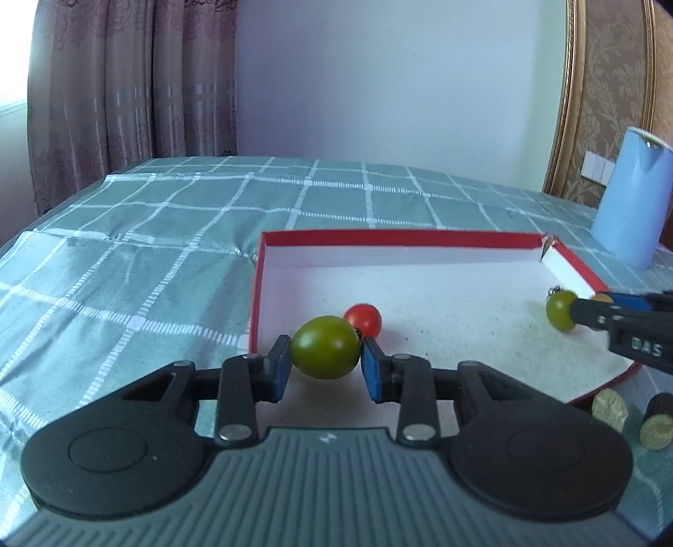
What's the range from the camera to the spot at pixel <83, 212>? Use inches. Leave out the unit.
13.9
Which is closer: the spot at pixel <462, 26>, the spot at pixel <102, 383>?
spot at pixel <102, 383>
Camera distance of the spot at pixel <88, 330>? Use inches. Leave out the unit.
7.3
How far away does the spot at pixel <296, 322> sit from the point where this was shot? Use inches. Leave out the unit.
8.5
